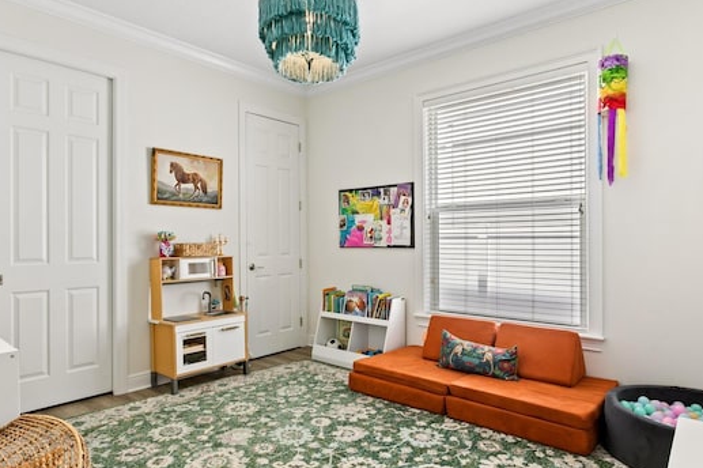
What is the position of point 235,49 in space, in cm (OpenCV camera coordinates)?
(-102, -162, 401)

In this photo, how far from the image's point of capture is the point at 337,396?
337 cm

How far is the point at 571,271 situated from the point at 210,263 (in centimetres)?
291

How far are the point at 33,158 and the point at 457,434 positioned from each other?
3.39 m

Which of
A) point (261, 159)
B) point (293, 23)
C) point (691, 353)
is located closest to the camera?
point (293, 23)

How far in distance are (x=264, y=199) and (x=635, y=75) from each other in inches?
130

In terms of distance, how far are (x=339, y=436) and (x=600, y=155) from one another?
2521mm

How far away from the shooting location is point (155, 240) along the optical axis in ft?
12.4

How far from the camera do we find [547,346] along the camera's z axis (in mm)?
3084

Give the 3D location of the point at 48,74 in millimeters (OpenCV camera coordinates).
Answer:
(-2160, -1137, 3241)

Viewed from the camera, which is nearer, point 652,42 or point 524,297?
point 652,42

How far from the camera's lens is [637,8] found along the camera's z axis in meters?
2.97

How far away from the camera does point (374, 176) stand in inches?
175

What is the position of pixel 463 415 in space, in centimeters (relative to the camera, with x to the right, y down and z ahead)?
(72, 117, 288)

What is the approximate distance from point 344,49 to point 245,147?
240cm

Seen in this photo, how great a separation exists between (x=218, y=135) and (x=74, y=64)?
1.24 meters

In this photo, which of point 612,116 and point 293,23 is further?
point 612,116

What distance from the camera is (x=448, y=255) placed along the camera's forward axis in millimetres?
3933

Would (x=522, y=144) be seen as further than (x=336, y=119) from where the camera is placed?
No

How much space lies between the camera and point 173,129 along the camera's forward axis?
12.8ft

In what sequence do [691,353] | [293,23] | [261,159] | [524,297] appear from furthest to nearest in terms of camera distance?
[261,159] → [524,297] → [691,353] → [293,23]

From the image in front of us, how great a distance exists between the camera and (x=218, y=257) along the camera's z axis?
401 cm

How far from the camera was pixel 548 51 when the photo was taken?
11.0ft
